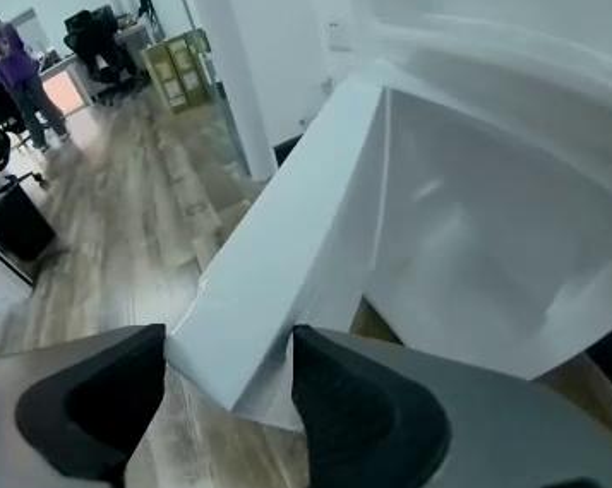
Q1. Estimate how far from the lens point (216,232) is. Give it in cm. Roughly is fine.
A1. 69 centimeters

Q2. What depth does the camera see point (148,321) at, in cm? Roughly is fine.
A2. 53 centimeters

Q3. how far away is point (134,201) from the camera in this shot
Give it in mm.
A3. 836 millimeters

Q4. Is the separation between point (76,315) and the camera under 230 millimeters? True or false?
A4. false

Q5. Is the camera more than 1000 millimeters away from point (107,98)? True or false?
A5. true

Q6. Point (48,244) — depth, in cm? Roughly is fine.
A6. 74 centimeters

